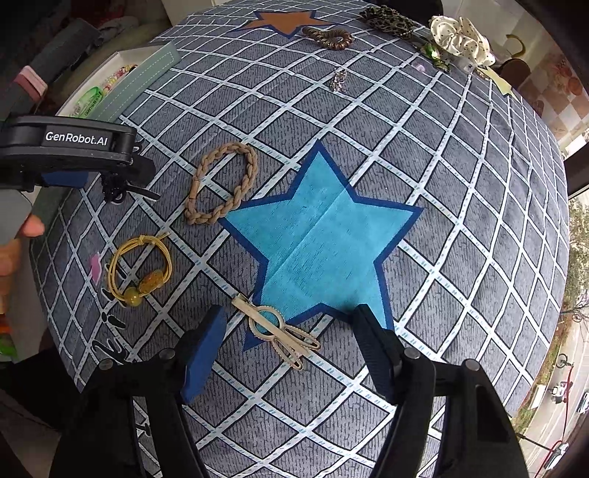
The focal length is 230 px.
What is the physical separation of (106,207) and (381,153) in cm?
22.8

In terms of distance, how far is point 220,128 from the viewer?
0.154m

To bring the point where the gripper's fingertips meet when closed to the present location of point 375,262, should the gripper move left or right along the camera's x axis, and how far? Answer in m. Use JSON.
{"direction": "right", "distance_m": 0.051}

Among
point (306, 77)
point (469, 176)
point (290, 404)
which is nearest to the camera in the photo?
point (290, 404)

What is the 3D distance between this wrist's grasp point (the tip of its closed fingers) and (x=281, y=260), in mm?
32

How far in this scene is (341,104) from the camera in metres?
0.153

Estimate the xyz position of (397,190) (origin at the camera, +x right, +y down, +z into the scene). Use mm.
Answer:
(74, -41, 137)

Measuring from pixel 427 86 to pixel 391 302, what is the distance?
225mm

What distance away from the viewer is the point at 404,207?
13.4cm

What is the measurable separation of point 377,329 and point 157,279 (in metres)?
0.124

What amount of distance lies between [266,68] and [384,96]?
0.116 m

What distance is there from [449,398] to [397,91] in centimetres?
23.3

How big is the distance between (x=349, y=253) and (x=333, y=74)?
0.565ft

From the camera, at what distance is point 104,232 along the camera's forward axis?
14.3 cm

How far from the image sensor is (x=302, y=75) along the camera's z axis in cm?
16.3

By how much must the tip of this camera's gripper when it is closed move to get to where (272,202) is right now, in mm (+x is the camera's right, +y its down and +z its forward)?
(-11, -67, 9)

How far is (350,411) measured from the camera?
0.110 m

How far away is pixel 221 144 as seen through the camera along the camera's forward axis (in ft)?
0.495

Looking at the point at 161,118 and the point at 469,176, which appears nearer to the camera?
the point at 469,176

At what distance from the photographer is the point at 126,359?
12.1 cm

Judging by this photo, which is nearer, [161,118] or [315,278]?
[315,278]

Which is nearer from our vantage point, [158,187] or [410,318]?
[410,318]

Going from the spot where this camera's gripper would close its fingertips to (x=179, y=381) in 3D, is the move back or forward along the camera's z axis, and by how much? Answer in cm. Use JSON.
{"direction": "back", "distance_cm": 6.7}

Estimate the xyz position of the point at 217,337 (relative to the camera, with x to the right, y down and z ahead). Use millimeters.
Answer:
(-34, 42, 100)

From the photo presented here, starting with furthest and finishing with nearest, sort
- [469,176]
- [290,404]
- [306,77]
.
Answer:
[306,77] → [469,176] → [290,404]

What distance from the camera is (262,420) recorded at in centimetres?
11.1

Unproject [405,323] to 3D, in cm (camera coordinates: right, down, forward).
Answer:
(7.1, 4.4, 12.0)
